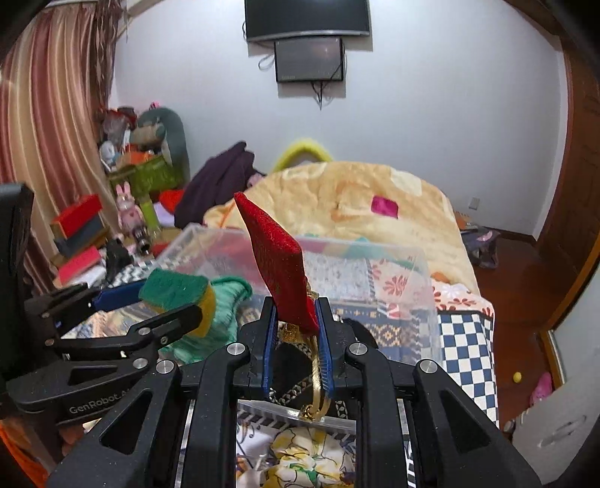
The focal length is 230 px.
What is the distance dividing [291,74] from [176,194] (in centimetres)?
93.0

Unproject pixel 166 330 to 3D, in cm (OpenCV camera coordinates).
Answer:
(-7.1, 4.6, 11.2)

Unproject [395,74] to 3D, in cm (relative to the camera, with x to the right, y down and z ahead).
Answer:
(61.0, -103.3, 97.9)

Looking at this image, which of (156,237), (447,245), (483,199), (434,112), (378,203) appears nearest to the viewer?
(447,245)

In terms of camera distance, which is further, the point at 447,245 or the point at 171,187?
the point at 171,187

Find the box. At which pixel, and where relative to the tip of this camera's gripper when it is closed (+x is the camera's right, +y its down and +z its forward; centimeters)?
(423, 292), offset (10.6, -0.1, 3.6)

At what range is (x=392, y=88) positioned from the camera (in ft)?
3.419

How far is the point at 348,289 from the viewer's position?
24.3 centimetres

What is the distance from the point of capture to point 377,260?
215 millimetres

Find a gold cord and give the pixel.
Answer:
[318,379]

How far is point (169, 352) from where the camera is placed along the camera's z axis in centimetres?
17.9

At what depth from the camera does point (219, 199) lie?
0.764 meters

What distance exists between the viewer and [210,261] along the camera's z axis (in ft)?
0.924

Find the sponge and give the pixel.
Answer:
[176,292]

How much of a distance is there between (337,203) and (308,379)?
0.585m

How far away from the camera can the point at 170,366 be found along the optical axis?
2.45 inches

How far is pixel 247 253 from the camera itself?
255 millimetres

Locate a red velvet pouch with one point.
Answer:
(277,262)

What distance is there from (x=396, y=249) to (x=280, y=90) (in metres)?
1.414

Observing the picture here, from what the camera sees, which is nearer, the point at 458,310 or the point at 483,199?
the point at 458,310

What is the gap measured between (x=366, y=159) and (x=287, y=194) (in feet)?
2.958
